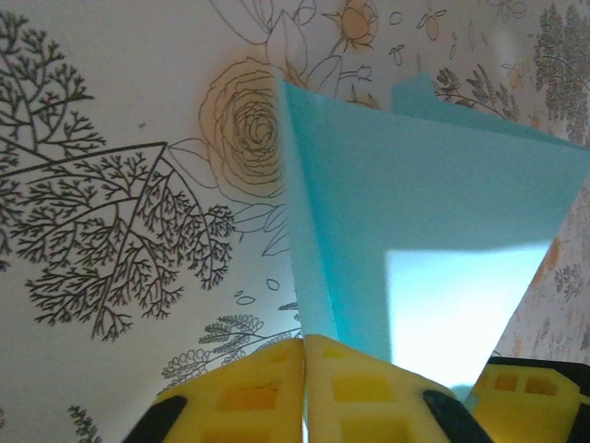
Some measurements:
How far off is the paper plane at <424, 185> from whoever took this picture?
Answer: 4.6 in.
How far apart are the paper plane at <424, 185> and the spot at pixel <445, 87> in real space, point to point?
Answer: 2.8 in.
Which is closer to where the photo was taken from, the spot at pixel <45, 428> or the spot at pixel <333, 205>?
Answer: The spot at pixel <45, 428>.
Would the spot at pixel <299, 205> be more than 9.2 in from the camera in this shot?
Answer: No.
